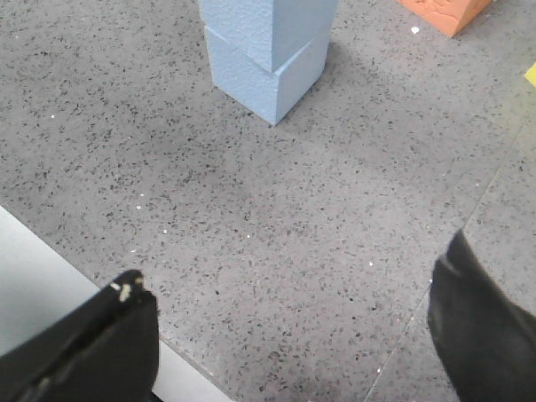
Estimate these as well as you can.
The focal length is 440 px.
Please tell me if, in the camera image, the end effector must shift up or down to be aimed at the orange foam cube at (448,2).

up

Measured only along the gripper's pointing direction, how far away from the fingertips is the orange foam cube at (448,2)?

0.263 m

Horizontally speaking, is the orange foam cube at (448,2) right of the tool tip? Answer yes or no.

yes

